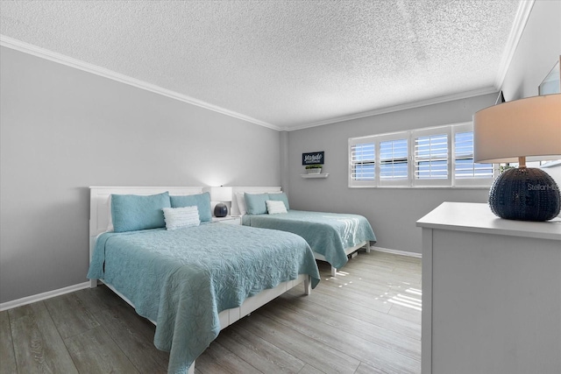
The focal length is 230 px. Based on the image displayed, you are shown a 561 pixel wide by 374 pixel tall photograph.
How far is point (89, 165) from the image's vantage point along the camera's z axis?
8.97 ft

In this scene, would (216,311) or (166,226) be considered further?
(166,226)

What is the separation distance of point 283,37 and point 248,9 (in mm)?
436

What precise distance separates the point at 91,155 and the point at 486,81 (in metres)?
5.07

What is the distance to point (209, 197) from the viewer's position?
343 centimetres

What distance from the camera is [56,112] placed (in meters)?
2.51

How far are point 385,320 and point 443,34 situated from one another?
2.62m

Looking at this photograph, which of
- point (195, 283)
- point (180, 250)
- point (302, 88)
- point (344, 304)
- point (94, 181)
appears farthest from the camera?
point (302, 88)

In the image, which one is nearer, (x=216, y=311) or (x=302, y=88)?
(x=216, y=311)

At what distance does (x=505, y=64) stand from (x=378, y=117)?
1793mm

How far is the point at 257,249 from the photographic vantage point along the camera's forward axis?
193 centimetres

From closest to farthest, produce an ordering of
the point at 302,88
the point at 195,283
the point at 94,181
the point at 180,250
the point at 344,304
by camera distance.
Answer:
the point at 195,283
the point at 180,250
the point at 344,304
the point at 94,181
the point at 302,88

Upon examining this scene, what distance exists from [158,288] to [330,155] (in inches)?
157

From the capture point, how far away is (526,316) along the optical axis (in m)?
0.73

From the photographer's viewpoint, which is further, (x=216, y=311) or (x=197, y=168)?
(x=197, y=168)

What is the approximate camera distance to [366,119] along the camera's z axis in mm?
4367

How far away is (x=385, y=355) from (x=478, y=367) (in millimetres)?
983

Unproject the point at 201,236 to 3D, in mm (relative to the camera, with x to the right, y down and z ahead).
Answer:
(-801, 496, 2365)

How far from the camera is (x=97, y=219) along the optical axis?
107 inches

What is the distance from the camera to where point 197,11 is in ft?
6.19

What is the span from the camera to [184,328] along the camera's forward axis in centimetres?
133

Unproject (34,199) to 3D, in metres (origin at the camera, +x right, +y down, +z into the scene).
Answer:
(-2.49, 0.12, 2.37)

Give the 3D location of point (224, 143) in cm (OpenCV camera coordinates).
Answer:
(-102, -80, 429)
